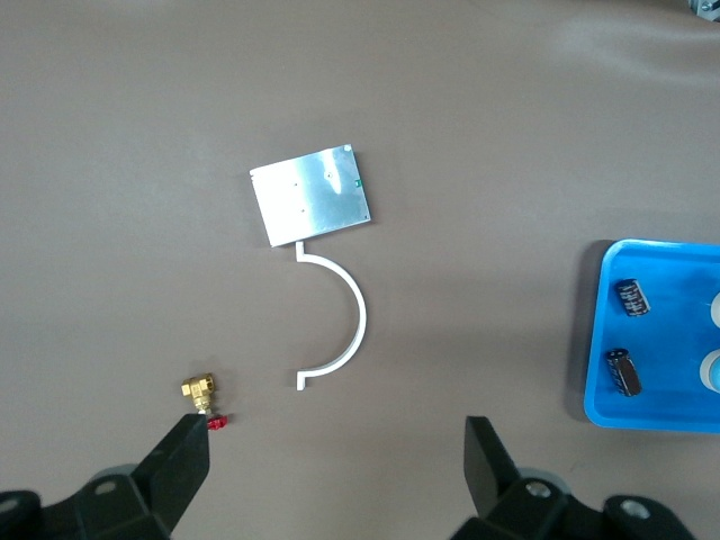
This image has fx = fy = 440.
- the metal plate at column 311, row 196 depth from viewpoint: 54.4 cm
- gripper lateral delta to the metal plate at column 311, row 196: 5.6 cm to the left
- the metal plate at column 311, row 196 above/below tool axis (wrist cam): 12.6 cm up
